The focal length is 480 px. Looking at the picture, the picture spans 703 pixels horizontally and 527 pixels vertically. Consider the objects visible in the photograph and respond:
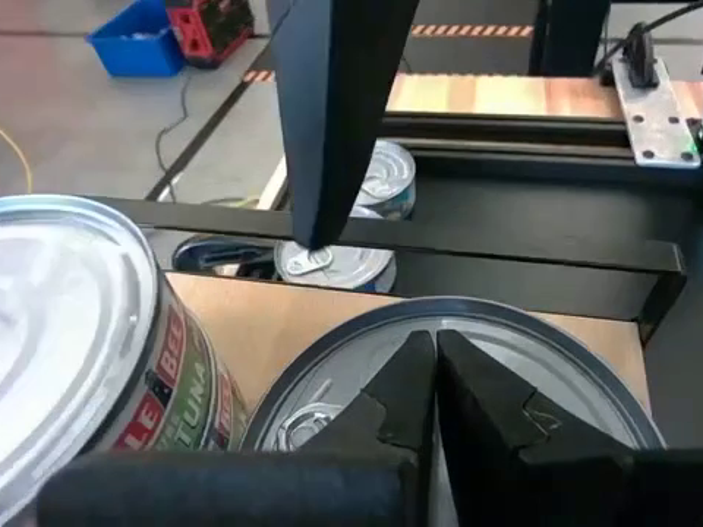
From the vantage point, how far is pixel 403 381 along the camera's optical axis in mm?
77

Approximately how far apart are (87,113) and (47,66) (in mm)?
591

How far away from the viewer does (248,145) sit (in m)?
1.825

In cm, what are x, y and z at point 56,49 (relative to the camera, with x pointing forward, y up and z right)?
(256.9, 110.4, -151.1)

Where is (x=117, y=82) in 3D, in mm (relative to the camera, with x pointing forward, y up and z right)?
(2264, 828, -1063)

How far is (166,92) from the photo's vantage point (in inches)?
84.30

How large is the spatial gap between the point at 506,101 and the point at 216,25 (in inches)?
88.45

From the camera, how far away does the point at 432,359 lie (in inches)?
3.48

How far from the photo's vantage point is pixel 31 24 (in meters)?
2.810

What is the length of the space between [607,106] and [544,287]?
0.671ft

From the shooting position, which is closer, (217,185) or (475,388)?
(475,388)

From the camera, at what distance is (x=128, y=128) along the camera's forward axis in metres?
2.006

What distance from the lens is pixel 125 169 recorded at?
182.2 centimetres

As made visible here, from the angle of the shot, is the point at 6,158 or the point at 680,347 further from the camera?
the point at 6,158

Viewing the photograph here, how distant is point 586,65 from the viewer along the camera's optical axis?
475 millimetres

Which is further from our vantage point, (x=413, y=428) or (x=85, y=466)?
(x=413, y=428)

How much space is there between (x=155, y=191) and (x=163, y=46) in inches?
35.21
